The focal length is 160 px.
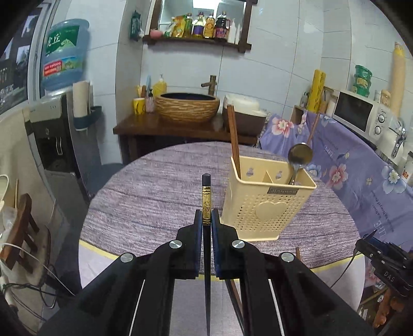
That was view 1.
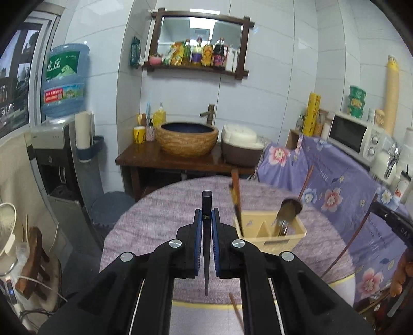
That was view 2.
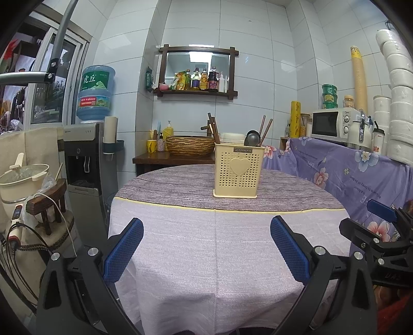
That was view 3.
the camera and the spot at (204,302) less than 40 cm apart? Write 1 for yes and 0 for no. 1
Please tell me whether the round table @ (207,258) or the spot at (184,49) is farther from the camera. the spot at (184,49)
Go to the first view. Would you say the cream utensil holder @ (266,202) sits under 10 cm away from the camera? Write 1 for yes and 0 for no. 0
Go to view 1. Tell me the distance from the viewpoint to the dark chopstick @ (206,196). 13.4 cm
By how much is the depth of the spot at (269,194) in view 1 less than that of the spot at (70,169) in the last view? 56.6 cm
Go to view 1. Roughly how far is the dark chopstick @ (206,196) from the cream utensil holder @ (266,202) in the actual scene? 13.0 cm
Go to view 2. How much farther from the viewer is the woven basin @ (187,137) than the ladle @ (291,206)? 51.1 cm
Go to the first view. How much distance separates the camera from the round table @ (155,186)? 39.6 cm
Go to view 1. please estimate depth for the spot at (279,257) 6.2 cm
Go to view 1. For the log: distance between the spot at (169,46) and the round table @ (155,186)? 105.4 cm
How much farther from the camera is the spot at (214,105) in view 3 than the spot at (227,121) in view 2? 19.4 cm
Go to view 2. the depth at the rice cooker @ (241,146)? 76.9 cm
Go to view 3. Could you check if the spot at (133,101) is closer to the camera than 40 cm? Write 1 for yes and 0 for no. 0
